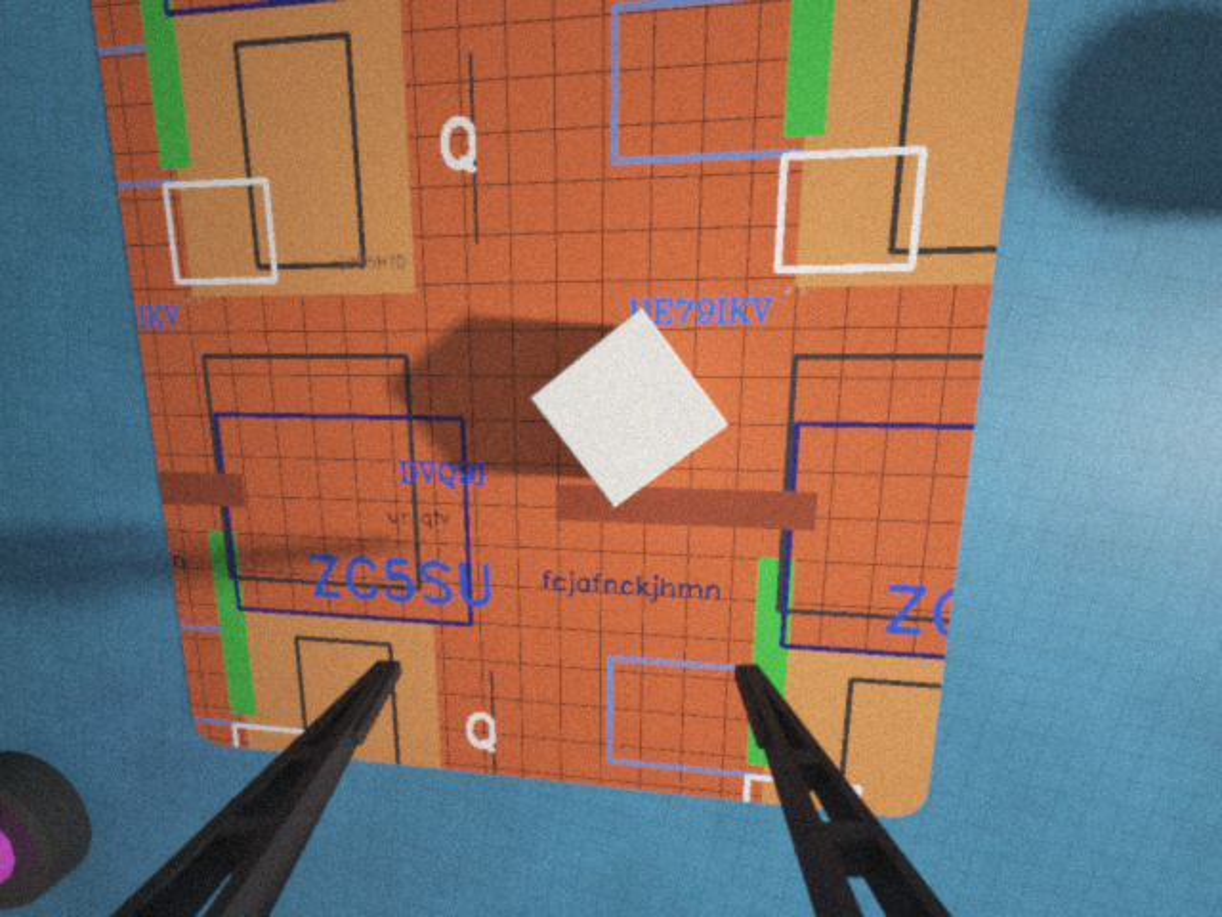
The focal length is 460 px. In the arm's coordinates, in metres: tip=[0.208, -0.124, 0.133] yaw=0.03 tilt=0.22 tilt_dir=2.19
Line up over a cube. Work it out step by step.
Cube: pixel (629, 407)
Spot straight below the gripper: (609, 549)
Error right in the picture ~ 0.011 m
Error up in the picture ~ 0.070 m
Picture right, in the arm's axes = (cos(yaw), sin(yaw)) = (cos(0.03), sin(0.03)) = (1.000, 0.030)
Picture up, in the arm's axes = (-sin(yaw), cos(yaw)) = (-0.030, 1.000)
Move = error right * picture right + error up * picture up = 0.011 * (1.000, 0.030) + 0.070 * (-0.030, 1.000) = (0.009, 0.070) m
Goal = tip + move = (0.208, -0.124) + (0.009, 0.070) = (0.217, -0.054) m
Distance to move = sqrt(0.009**2 + 0.070**2) = 0.071 m
Lined up before the move (within 0.02 m)? 0.071 >= 0.02, so no
